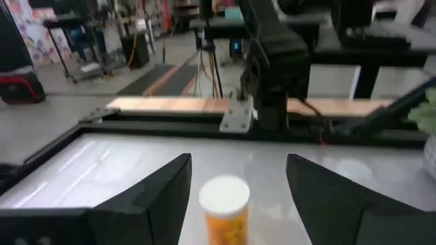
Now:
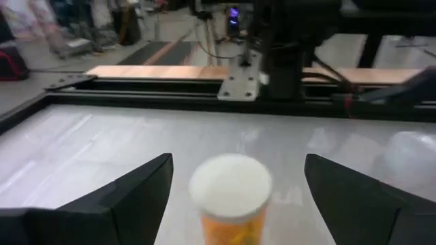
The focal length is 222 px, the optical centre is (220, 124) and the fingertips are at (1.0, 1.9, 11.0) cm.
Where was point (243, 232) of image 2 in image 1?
[235, 229]
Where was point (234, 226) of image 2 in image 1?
[227, 223]
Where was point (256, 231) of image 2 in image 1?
[244, 228]
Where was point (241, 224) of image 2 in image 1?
[232, 222]
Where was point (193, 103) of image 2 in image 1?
[199, 133]
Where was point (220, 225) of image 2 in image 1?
[219, 223]
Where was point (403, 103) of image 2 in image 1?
[363, 134]
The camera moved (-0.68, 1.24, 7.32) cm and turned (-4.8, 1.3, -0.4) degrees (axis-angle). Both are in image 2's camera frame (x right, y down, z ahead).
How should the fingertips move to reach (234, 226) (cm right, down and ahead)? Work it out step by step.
Same point in image 1: (227, 223)
Lens distortion: small
Without the rotation = (227, 223) rotated by (4.8, -1.3, 0.4) degrees = (221, 201)
Disparity in y = 201 − 226 = -25 px
Pixels from centre = 201 − 124 = 77 px
Depth = (focal length × move down − pixels from centre × move ahead) / disparity = (222 × 1.24 − 77 × 7.32) / (-25) = (275.28 − 563.64) / (-25) = -288.36 / (-25) = 11.5 cm
Right of the camera = (x − centre x) × depth / focal length = (234 − 220) × 11.5 / 222 = 0.7 cm
Down from the camera = (y − centre y) × depth / focal length = (226 − 124) × 11.5 / 222 = 5.3 cm
From the fingertips = (right, down, depth) − fingertips = (0.7, 5.3, 11.5) − (1.0, 1.9, 11.0) = (-0.3, 3.4, 0.5) cm
Would the fingertips close on that exact spot? no
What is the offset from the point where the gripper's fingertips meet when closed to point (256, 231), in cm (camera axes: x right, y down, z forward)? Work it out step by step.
Same point in image 1: (244, 228)
Lens distortion: small
Without the rotation = (244, 228) rotated by (4.8, -1.3, 0.4) degrees = (238, 206)
Disparity in y = 206 − 231 = -25 px
Pixels from centre = 206 − 124 = 82 px
Depth = (focal length × move down − pixels from centre × move ahead) / disparity = (222 × 1.24 − 82 × 7.32) / (-25) = (275.28 − 600.24) / (-25) = -324.96 / (-25) = 13.0 cm
Right of the camera = (x − centre x) × depth / focal length = (256 − 220) × 13.0 / 222 = 2.1 cm
Down from the camera = (y − centre y) × depth / focal length = (231 − 124) × 13.0 / 222 = 6.3 cm
From the fingertips = (right, down, depth) − fingertips = (2.1, 6.3, 13.0) − (1.0, 1.9, 11.0) = (1.1, 4.4, 2.0) cm
Would the fingertips close on that exact spot? no
